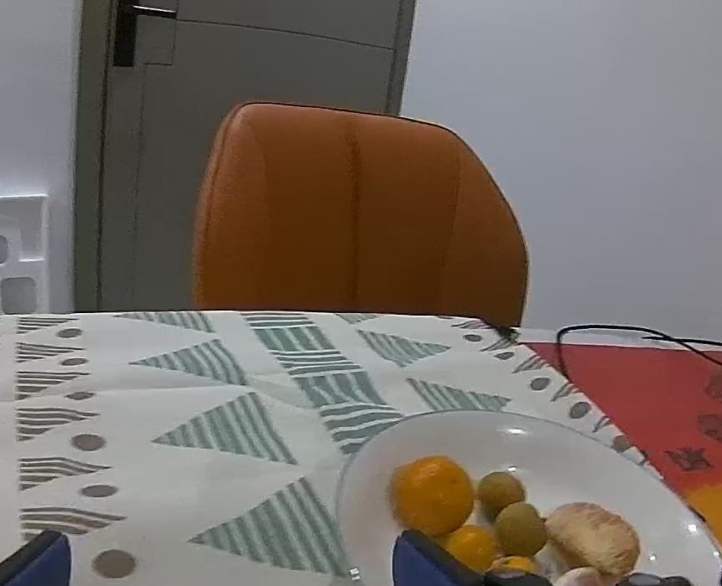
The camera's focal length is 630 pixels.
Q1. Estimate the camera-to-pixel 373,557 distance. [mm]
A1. approximately 238 millimetres

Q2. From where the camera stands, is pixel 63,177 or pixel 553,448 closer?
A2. pixel 553,448

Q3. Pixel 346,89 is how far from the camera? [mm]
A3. approximately 1691 millimetres

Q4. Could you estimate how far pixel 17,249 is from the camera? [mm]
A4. approximately 1453 millimetres

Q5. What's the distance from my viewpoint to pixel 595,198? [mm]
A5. approximately 1125 millimetres

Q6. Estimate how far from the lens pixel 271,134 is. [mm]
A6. approximately 726 millimetres

